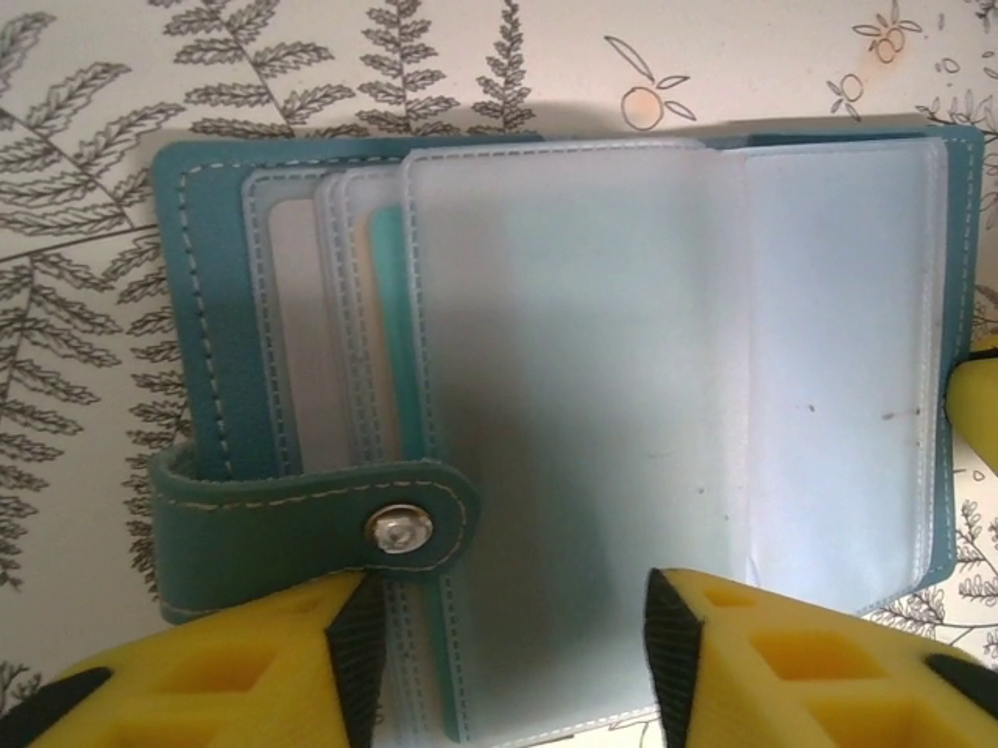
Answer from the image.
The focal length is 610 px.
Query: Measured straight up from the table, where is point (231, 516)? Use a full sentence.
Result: Measured up from the table, point (231, 516) is at 0.7 in.
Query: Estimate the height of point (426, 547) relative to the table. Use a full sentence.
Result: Point (426, 547) is 0.8 in above the table.
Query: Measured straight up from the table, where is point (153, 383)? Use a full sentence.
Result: Measured up from the table, point (153, 383) is at 0.0 in.
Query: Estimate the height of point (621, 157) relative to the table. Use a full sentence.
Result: Relative to the table, the height of point (621, 157) is 0.6 in.
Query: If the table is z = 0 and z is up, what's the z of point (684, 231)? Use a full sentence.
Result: Relative to the table, the height of point (684, 231) is 0.6 in.
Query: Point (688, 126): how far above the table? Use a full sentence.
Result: Measured up from the table, point (688, 126) is at 0.0 in.
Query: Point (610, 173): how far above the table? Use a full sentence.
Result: Point (610, 173) is 0.6 in above the table.
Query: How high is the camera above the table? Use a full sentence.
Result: The camera is 3.9 in above the table.
